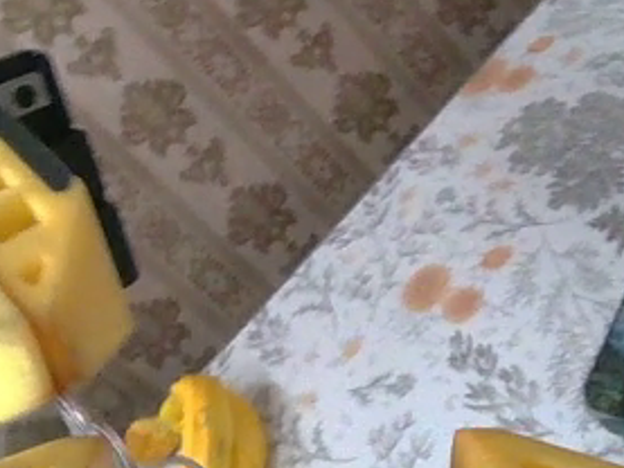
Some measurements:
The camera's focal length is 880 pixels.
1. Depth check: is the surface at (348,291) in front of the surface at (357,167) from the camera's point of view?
yes
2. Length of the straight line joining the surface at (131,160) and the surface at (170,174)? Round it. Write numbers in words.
four centimetres
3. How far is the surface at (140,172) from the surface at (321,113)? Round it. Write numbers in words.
seventeen centimetres
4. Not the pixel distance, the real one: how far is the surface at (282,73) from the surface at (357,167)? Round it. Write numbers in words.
twelve centimetres
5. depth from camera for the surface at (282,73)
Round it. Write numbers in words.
seventy-seven centimetres
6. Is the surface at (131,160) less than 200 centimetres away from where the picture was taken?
yes
